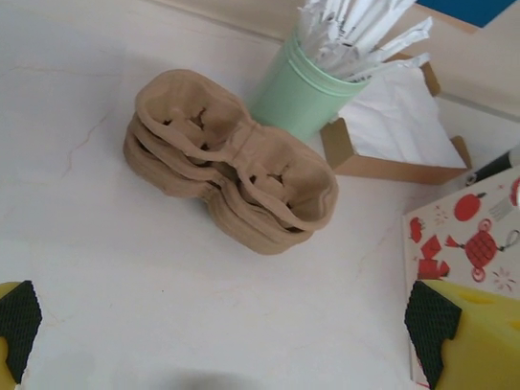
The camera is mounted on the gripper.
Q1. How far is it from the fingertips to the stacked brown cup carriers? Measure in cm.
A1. roughly 25.3 centimetres

